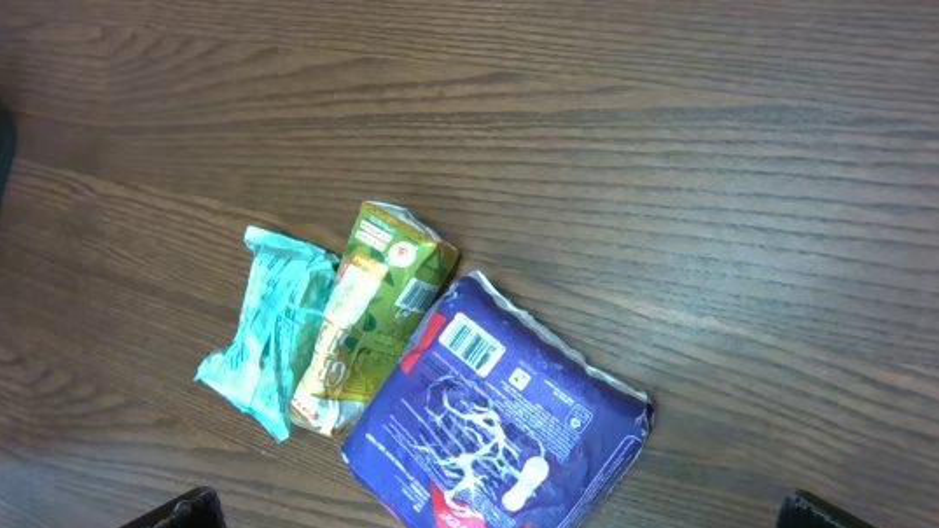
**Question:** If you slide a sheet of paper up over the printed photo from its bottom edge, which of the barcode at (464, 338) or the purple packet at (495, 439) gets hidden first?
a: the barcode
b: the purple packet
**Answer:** b: the purple packet

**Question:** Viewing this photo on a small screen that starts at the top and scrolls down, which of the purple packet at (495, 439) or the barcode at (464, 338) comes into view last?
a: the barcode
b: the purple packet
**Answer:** b: the purple packet

